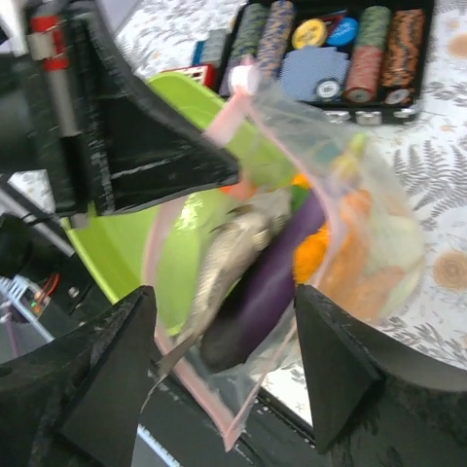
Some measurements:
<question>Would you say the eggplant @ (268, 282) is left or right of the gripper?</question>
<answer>Right</answer>
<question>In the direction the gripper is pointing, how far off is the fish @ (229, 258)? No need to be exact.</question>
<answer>~3 inches</answer>
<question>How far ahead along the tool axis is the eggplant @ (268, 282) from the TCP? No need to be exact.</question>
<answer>~3 inches</answer>
